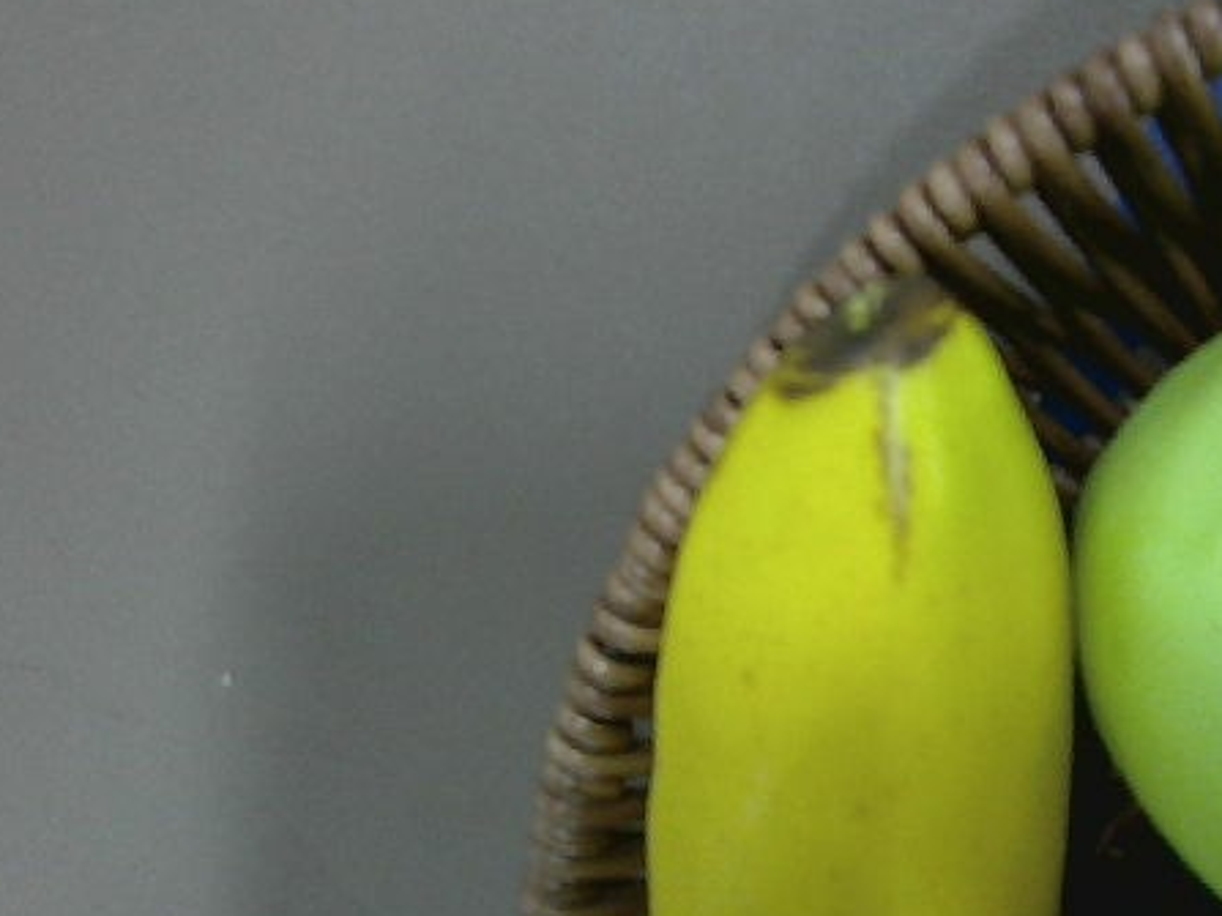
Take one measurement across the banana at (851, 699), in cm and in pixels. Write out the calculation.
Actual span ≈ 3.5 cm
Edges: (657, 699), (1070, 699)
Span in the image = 1070 - 657 = 413 px
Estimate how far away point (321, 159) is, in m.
0.17
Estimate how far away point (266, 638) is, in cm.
19.2
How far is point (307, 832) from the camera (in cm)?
19.8
